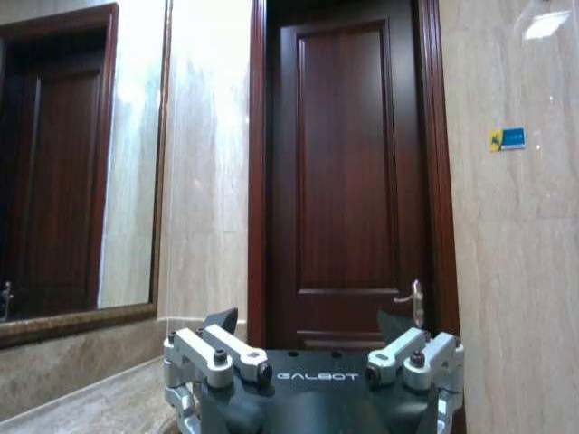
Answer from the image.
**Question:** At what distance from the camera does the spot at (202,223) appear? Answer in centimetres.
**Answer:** ~132 cm

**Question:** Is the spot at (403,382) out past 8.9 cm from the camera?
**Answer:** yep

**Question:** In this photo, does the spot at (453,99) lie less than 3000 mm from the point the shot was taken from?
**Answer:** yep

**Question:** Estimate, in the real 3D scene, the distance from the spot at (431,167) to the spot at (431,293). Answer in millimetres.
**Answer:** ~369 mm

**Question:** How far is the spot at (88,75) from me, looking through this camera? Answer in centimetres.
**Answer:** ~157 cm

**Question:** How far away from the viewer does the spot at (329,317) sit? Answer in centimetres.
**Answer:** ~126 cm

